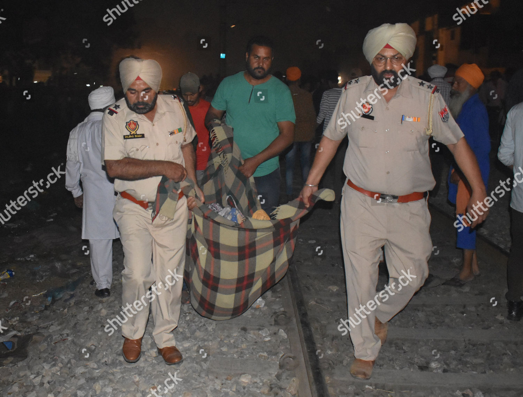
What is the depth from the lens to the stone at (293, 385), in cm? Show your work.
Edge pixels: (295, 377), (291, 395)
Actual size across the line of sight ≈ 13.9 cm
Size in the image = √((295 − 291)² + (395 − 377)²) = 18 px
Focal length ≈ 520 px
Distance from the camera = focal length × actual size ÷ size in the image = 520 × 13.9 ÷ 18 = 401.6 cm
